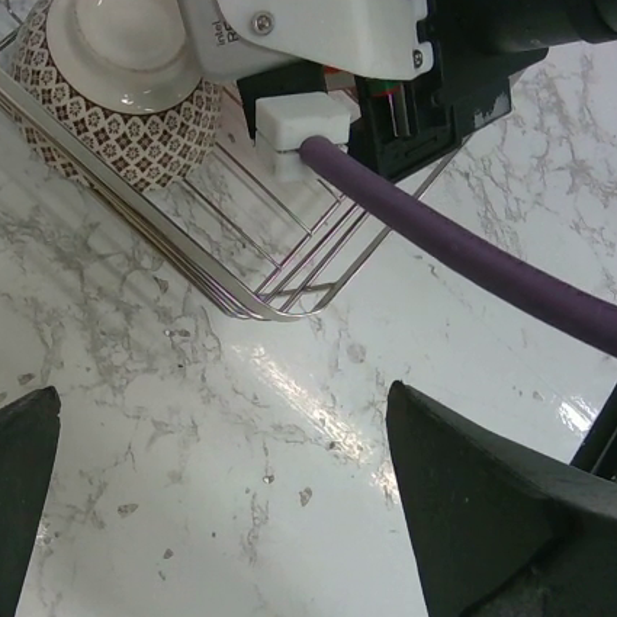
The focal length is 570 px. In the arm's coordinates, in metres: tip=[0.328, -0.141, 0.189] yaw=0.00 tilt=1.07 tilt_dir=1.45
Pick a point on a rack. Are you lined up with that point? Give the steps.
Rack: pixel (234, 289)
Spot straight below the gripper: (162, 416)
Error right in the picture ≈ 0.019 m
Error up in the picture ≈ 0.049 m
Picture right, in the arm's axes = (cos(yaw), sin(yaw)) = (cos(0.00), sin(0.00)) = (1.000, 0.000)
Picture up, in the arm's axes = (-sin(yaw), cos(yaw)) = (0.000, 1.000)
Move = error right × picture right + error up × picture up = 0.019 × (1.000, 0.000) + 0.049 × (0.000, 1.000) = (0.019, 0.049) m
Target = tip + move = (0.328, -0.141) + (0.019, 0.049) = (0.347, -0.092) m
Length of the move = √(0.019² + 0.049²) = 0.053 m
Lined up (within 0.02 m)? 0.053 ≥ 0.02, so no
